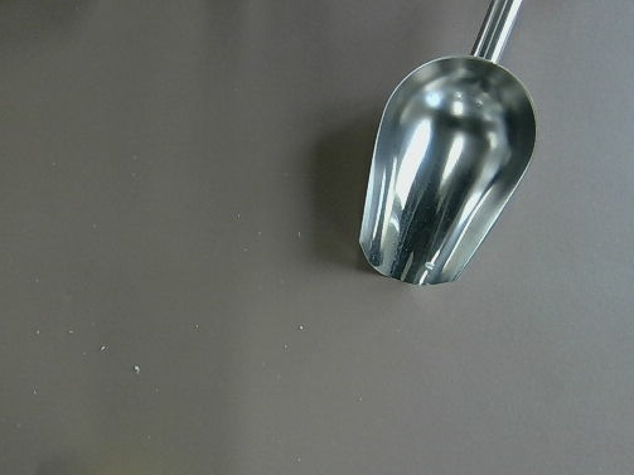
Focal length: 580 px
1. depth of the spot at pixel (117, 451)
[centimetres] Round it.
39 cm
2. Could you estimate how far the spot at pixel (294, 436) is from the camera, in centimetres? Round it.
39 cm
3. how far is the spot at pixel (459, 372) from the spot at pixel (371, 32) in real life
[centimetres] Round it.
25 cm
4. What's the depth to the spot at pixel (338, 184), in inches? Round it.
16 in
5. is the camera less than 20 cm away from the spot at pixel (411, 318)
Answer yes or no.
No
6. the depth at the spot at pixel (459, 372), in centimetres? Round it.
40 cm
